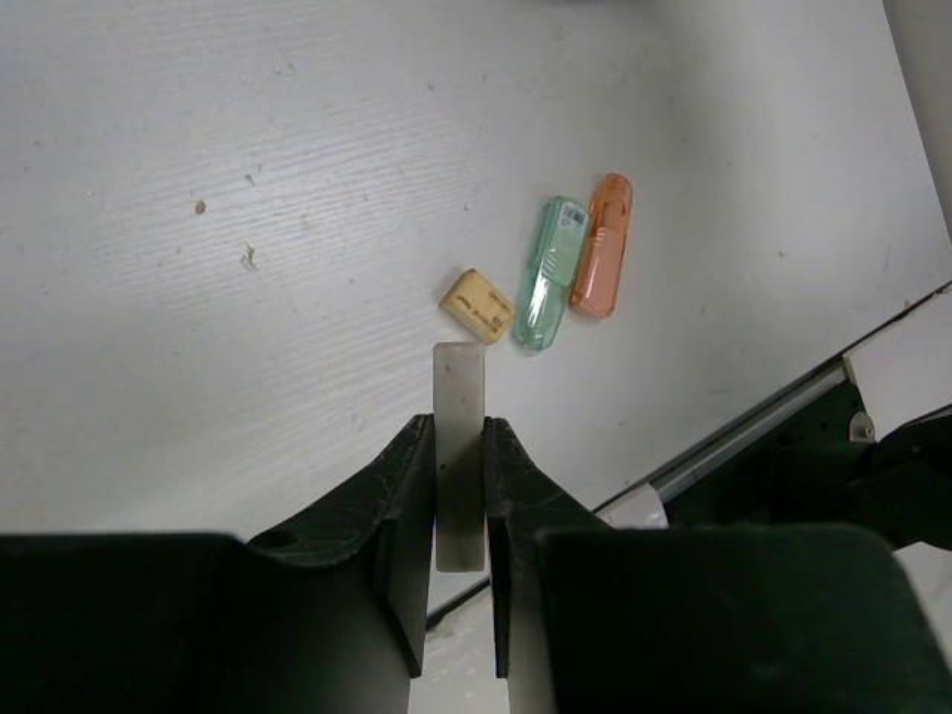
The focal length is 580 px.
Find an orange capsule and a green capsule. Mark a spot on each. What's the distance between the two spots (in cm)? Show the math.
Orange capsule: at (603, 265), depth ~ 31.8 cm
Green capsule: at (548, 272), depth ~ 30.4 cm
Gap across the image ~ 3.2 cm
Depth gap = 31.8 - 30.4 = 1.4 cm
Distance = sqrt(gap across the image**2 + depth gap**2) = sqrt(3.2**2 + 1.4**2) = 3.5 cm
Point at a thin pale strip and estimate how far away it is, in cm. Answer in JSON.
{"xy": [458, 390], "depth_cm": 13.8}
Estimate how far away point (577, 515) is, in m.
0.084
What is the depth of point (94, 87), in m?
0.229
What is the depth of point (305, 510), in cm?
8.8
